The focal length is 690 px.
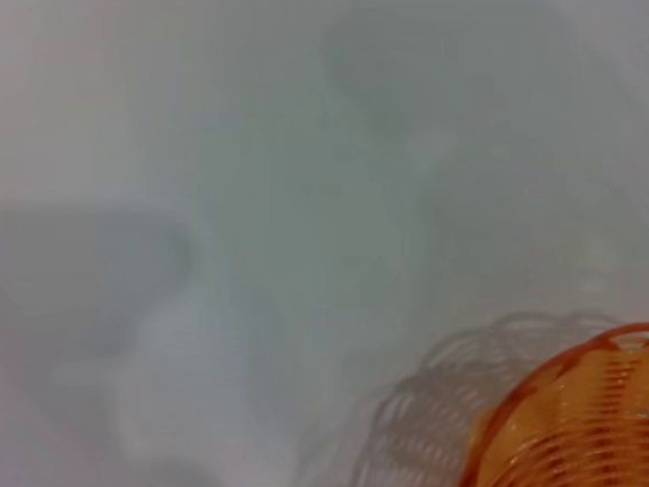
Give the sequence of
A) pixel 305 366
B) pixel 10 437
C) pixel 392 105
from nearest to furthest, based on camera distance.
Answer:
pixel 10 437
pixel 305 366
pixel 392 105

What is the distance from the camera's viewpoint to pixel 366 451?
0.771 feet

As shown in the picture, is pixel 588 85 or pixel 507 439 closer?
pixel 507 439

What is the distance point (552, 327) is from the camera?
0.893 ft

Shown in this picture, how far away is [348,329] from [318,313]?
12 millimetres

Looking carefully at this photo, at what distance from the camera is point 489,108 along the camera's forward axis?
0.953ft

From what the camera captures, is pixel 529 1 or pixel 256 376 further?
pixel 529 1

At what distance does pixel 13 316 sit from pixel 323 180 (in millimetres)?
115

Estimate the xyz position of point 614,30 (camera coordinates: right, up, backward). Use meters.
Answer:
(0.134, 0.099, -0.326)

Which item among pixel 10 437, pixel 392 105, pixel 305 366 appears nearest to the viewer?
pixel 10 437

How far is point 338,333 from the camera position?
0.243m

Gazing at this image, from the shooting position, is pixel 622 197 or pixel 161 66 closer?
pixel 161 66

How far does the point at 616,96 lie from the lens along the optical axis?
315mm

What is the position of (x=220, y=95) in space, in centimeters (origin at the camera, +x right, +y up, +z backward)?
(-3.8, 5.4, -25.2)

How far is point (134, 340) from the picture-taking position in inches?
8.65

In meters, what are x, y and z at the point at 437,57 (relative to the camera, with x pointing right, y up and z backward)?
(0.047, 0.077, -0.289)

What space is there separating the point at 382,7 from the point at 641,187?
0.136 m

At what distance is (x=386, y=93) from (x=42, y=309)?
152mm

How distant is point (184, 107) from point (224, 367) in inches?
3.68

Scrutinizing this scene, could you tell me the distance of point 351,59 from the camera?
0.901ft

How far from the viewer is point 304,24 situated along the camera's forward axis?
272 mm

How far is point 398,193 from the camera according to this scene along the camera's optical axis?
26.6 centimetres

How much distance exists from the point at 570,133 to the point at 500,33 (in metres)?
0.053
